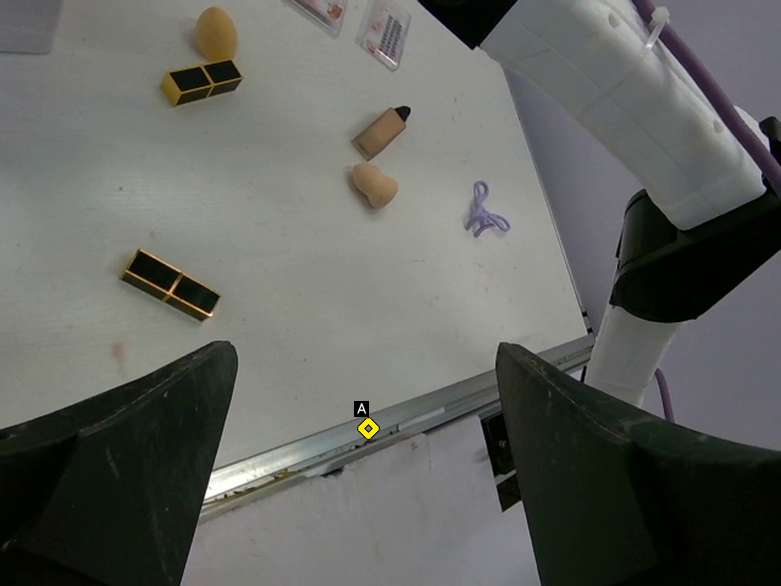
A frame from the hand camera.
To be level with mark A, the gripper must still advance 12.7 cm.
